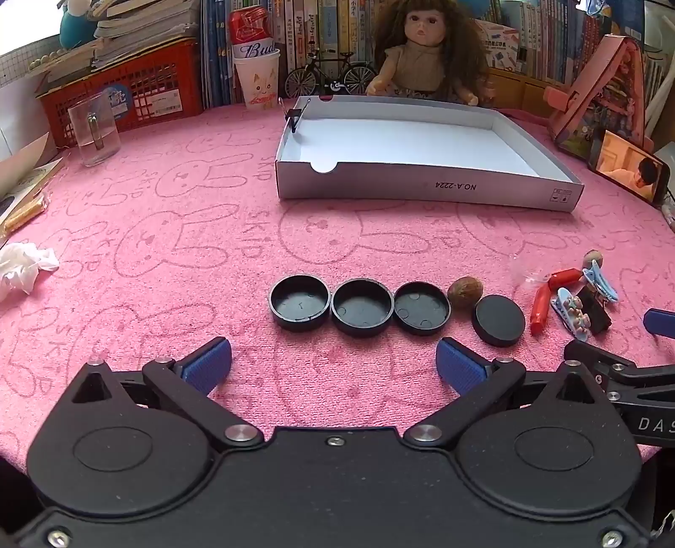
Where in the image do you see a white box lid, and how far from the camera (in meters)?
(422, 186), 0.249 meters

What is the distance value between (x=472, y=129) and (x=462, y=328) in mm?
368

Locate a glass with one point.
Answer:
(93, 130)

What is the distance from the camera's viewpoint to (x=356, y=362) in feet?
0.510

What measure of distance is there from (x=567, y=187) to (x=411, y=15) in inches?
13.77

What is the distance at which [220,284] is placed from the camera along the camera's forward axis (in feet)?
0.630

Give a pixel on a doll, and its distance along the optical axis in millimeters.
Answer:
[424,55], 406 millimeters

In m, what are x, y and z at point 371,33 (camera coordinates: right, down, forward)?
(0.065, -0.425, 0.461)

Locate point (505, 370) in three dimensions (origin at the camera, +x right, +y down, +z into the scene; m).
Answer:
(0.050, 0.031, 0.079)

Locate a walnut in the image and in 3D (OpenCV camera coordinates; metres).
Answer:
[464, 291], at (0.073, 0.015, 0.168)

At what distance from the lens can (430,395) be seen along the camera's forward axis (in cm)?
14.1

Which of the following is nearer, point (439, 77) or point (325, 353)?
point (325, 353)

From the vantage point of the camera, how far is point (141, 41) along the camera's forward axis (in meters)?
0.362

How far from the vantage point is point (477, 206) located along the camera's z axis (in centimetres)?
25.9

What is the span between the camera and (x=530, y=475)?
4.0 centimetres

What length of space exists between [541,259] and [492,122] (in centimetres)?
30.6

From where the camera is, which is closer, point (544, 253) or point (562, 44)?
point (544, 253)

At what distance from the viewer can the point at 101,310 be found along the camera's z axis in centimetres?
17.1

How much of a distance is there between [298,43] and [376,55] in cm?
14.7

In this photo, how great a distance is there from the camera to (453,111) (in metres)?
0.406

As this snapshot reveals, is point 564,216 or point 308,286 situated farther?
point 564,216
